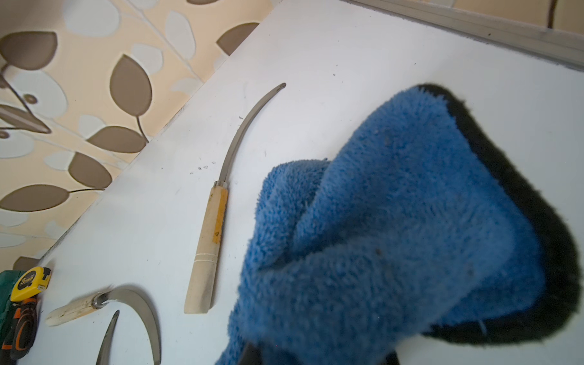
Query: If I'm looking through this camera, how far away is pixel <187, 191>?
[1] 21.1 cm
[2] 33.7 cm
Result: [2] 33.7 cm
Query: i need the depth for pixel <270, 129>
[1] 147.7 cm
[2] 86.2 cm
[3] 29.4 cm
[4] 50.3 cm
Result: [3] 29.4 cm
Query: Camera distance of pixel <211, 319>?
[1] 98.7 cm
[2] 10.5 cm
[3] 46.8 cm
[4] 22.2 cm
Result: [4] 22.2 cm
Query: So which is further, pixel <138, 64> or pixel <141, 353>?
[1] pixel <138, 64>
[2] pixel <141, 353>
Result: [1] pixel <138, 64>
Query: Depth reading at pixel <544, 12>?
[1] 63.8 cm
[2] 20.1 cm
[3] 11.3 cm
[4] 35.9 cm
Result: [2] 20.1 cm
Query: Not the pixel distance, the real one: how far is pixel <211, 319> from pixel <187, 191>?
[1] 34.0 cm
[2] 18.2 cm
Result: [2] 18.2 cm
